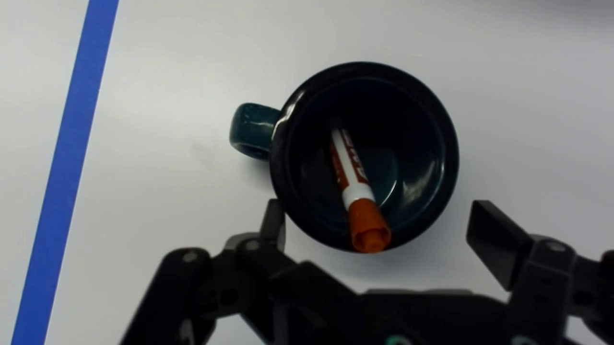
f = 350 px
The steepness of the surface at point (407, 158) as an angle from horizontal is 88 deg.
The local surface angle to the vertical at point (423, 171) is 3 deg.
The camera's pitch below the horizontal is 84 deg.
